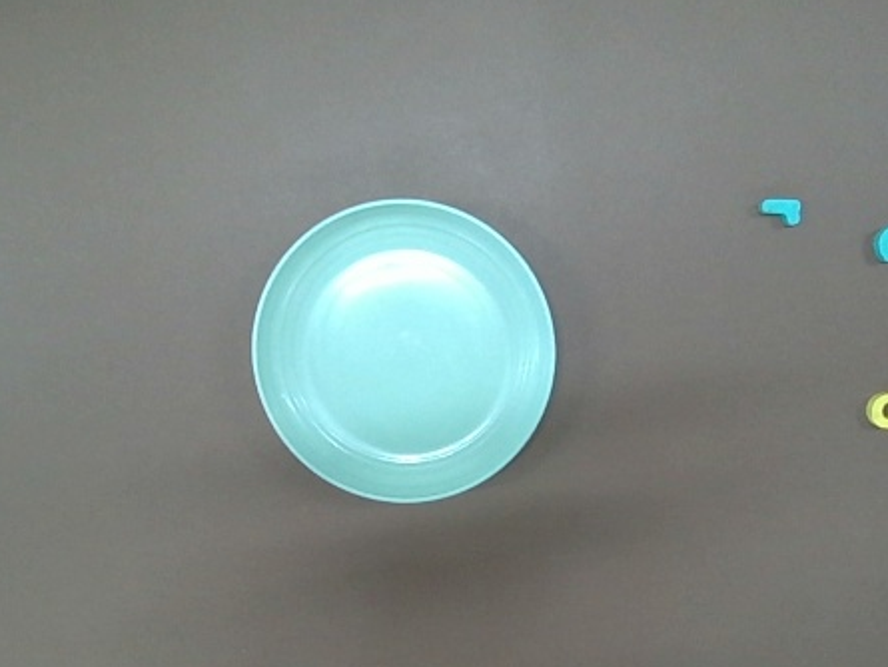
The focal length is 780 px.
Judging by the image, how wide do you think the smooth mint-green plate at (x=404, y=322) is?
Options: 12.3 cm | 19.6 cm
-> 19.6 cm
